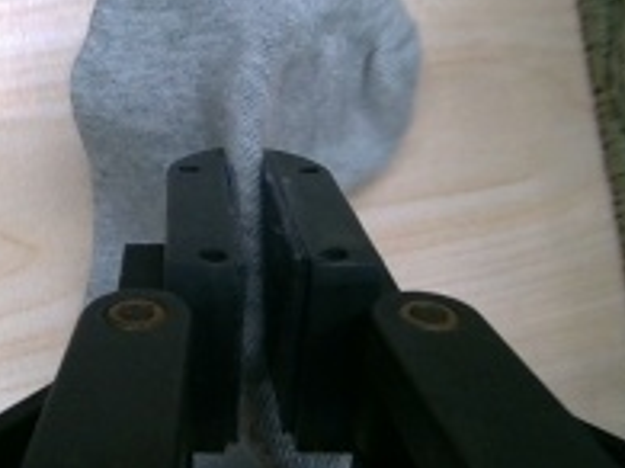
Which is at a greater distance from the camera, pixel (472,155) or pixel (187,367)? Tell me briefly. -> That would be pixel (472,155).
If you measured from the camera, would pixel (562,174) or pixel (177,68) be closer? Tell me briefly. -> It's pixel (177,68).
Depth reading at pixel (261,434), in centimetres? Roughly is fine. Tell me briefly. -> Roughly 11 cm.
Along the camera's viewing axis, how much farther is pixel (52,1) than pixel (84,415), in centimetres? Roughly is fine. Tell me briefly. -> Pixel (52,1) is farther by 9 cm.
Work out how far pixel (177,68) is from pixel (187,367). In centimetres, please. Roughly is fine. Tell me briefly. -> approx 8 cm
